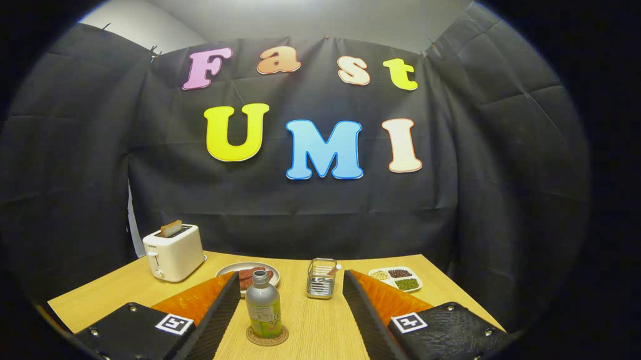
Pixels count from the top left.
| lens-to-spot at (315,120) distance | 83 centimetres |
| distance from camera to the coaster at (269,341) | 26 centimetres |
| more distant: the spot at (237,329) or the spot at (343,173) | The spot at (343,173) |
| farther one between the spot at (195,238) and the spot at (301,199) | The spot at (301,199) |
